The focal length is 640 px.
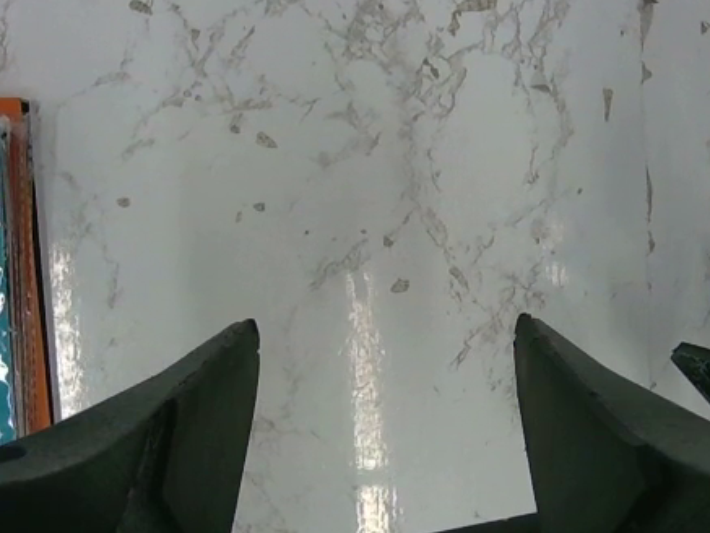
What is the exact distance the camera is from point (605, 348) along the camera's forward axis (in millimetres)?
386

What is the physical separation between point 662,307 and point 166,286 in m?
0.300

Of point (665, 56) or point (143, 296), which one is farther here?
point (665, 56)

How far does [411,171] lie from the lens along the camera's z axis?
1.140ft

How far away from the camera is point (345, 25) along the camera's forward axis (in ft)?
1.101

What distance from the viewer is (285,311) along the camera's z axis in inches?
12.98

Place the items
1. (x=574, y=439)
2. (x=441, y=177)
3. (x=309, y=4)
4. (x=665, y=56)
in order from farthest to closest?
1. (x=665, y=56)
2. (x=441, y=177)
3. (x=309, y=4)
4. (x=574, y=439)

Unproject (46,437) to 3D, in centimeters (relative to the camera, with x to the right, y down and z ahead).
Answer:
(-4.0, 2.2, 8.5)

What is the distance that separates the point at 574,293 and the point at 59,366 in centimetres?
28.1

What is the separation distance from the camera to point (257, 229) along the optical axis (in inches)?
12.79

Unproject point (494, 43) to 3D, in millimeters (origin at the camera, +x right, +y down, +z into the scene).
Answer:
(81, -129, 360)

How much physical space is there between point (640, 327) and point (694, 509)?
1.194ft

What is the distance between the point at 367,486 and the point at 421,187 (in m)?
0.164

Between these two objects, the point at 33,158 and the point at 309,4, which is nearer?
the point at 33,158

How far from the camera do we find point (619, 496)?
81 millimetres

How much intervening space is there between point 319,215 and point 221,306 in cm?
6.7

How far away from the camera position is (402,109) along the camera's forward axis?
0.345 meters

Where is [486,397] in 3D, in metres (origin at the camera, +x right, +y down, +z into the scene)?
(0.076, 0.075, 0.363)

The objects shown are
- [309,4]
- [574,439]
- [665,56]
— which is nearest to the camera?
[574,439]

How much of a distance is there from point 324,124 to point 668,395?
0.278m

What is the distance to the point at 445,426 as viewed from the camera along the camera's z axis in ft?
1.169

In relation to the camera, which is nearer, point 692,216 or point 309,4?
point 309,4

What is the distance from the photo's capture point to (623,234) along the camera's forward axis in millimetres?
388
